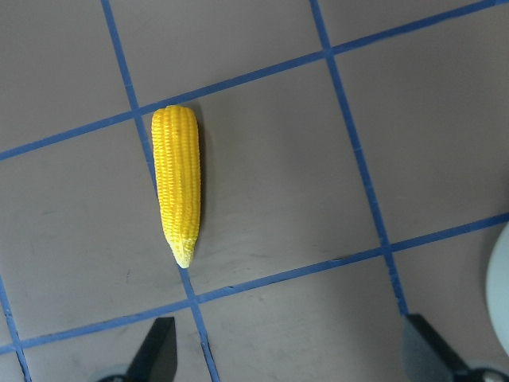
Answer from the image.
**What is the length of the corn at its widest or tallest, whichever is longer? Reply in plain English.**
That's around 18 centimeters.

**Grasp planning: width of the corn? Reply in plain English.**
Roughly 5 centimeters.

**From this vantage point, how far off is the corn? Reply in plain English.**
About 40 centimeters.

